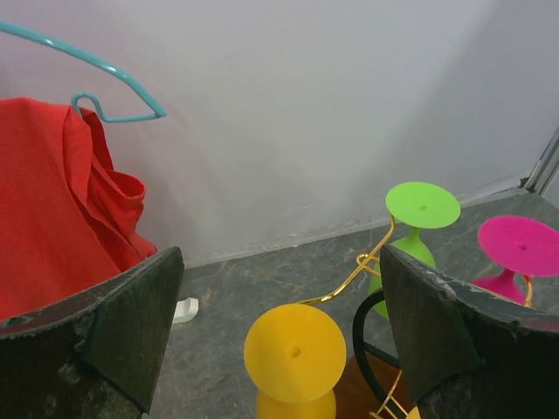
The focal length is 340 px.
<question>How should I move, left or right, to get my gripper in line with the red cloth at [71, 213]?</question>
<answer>left</answer>
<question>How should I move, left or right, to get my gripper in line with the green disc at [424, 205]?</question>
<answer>right</answer>
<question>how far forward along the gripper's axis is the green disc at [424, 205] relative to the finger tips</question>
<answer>15.6 cm</answer>
